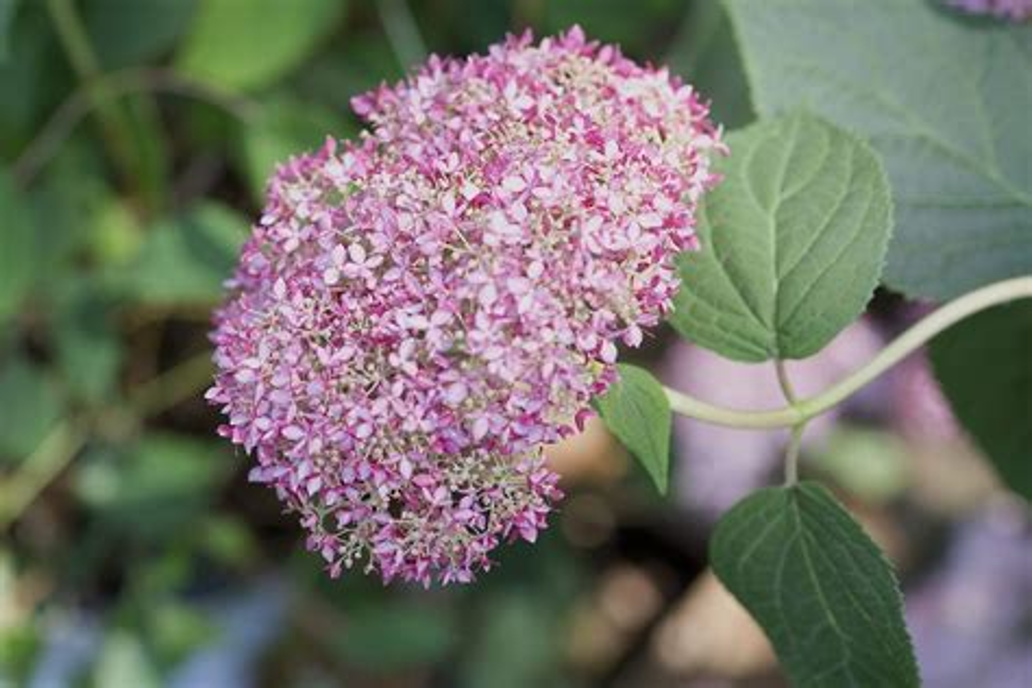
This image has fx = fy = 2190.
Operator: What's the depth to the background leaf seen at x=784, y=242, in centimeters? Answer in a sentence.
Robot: Measured from the camera, the background leaf seen at x=784, y=242 is 47 cm away.
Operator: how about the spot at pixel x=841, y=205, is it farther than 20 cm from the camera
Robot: yes
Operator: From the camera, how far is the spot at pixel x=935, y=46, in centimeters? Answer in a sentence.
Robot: The spot at pixel x=935, y=46 appears at a camera distance of 53 cm.
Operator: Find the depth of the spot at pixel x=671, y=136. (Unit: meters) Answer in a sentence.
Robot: From the viewpoint of this photo, the spot at pixel x=671, y=136 is 0.45 m away.
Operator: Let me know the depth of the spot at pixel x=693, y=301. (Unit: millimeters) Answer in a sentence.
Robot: Along the camera's viewing axis, the spot at pixel x=693, y=301 is 470 mm out.
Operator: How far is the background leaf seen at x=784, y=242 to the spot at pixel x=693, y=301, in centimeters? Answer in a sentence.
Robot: A straight line from the background leaf seen at x=784, y=242 to the spot at pixel x=693, y=301 would be 2 cm long.
